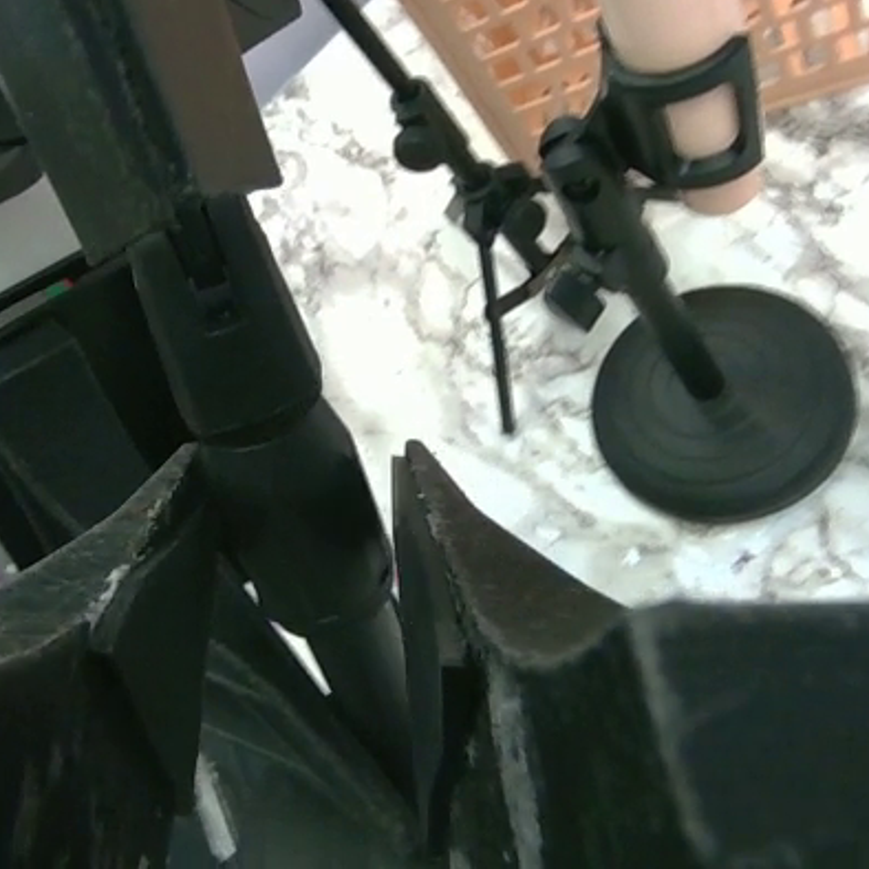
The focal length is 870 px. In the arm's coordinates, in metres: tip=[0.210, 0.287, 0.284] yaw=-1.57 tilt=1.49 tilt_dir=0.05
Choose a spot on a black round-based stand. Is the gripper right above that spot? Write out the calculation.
Black round-based stand: at (731, 451)
Going straight down, the gripper lands at: (702, 728)
Offset right in the image ≈ 0.040 m
Offset up in the image ≈ 0.102 m
Image right, in the arm's axes = (cos(yaw), sin(yaw)) = (cos(-1.57), sin(-1.57)) = (0.001, -1.000)
Image up, in the arm's axes = (-sin(yaw), cos(yaw)) = (1.000, 0.001)
Move = offset right * image right + offset up * image up = 0.040 * (0.001, -1.000) + 0.102 * (1.000, 0.001) = (0.102, -0.040) m
Goal = tip + move = (0.210, 0.287) + (0.102, -0.040) = (0.312, 0.247) m
Distance to move = sqrt(0.102^2 + (-0.040)^2) = 0.110 m
Lined up (within 0.02 m)? 0.110 >= 0.02, so no
